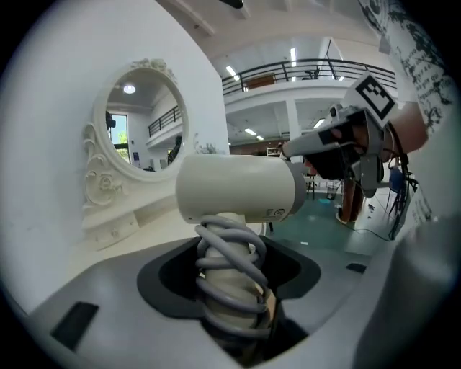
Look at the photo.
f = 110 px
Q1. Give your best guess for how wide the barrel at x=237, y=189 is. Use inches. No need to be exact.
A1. 2 inches.

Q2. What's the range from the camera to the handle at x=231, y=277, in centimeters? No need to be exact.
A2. 6 centimeters.

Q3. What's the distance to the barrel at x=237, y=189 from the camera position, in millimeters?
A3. 88 millimeters.

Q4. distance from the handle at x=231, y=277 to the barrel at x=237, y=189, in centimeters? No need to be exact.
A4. 6 centimeters.

